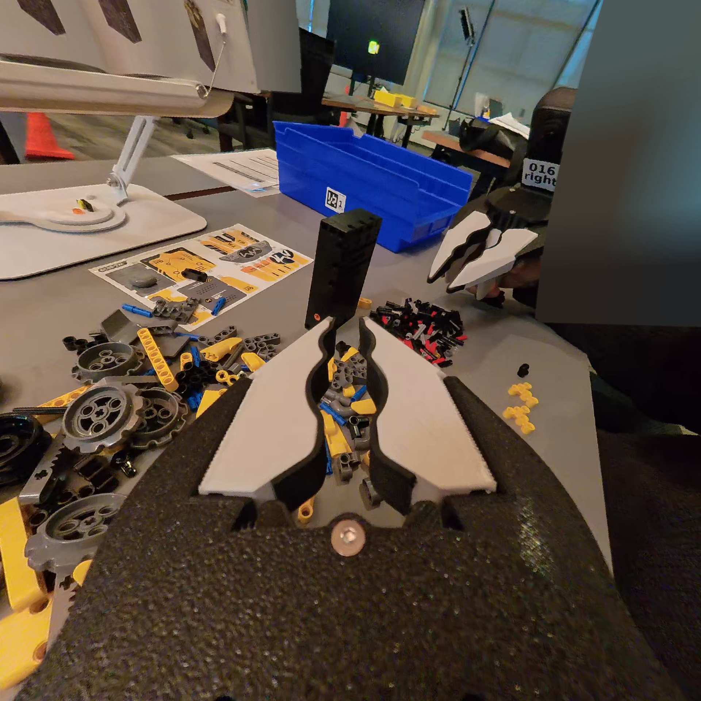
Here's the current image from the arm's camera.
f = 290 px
Between the pins at pixel 421,326 and point 352,390, the object deeper in the scene is the pins at pixel 421,326.
Of the two, the sticker sheet at pixel 205,273 and point 127,341, the farther is the sticker sheet at pixel 205,273.
In camera coordinates, the upright black perforated block at pixel 343,265 has a depth of 9.1 inches.
The z-distance from the camera to the blue bin at pixel 371,182 is 16.3 inches.
Measured in 3D, the distance from the sticker sheet at pixel 205,273 to the upright black perforated block at pixel 343,265 is 6.2 inches.
Of point 689,539 and point 564,422, the one nearer the lens is point 689,539.
In camera coordinates, point 83,251 has a depth of 11.4 inches.
